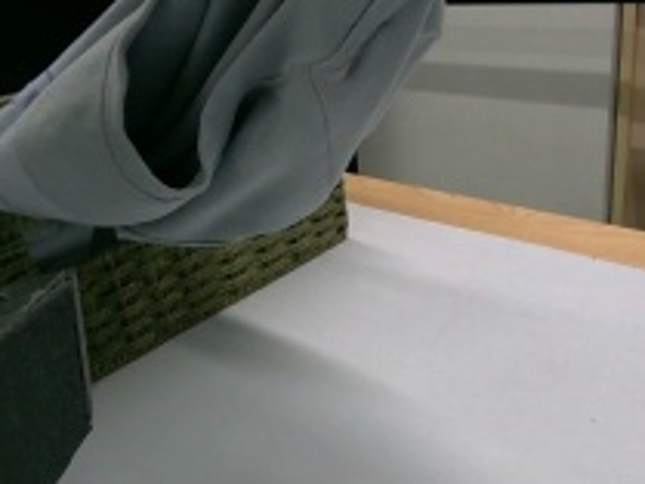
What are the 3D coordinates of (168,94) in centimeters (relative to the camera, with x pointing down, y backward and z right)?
(-5.3, -24.5, -5.5)

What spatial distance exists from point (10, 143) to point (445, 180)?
1518 mm

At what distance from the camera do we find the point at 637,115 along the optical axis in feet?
4.494

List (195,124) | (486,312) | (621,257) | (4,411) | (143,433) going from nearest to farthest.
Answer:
1. (4,411)
2. (195,124)
3. (143,433)
4. (486,312)
5. (621,257)

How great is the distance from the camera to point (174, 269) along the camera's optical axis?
40.6 cm

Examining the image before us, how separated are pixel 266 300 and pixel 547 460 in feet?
0.709

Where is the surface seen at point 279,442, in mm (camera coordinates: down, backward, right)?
(95, -318, -20)

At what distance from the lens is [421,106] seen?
1.657m

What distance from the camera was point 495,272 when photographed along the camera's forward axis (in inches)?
17.13

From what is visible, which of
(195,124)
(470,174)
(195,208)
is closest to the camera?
(195,124)

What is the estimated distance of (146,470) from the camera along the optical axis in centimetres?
31.3

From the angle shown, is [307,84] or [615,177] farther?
[615,177]

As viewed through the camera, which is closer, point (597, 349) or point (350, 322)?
point (597, 349)

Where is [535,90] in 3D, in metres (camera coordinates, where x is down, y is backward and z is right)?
(-0.334, -1.464, 0.471)

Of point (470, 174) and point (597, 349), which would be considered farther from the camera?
point (470, 174)

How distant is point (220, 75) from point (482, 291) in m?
0.246

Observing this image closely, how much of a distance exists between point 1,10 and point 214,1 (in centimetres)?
111.6

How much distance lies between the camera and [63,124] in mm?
238

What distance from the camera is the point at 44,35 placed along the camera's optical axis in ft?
4.068

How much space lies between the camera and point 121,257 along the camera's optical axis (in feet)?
1.242

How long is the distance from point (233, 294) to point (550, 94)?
1201 millimetres

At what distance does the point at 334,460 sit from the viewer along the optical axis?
0.301m

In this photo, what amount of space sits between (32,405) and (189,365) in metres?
0.314
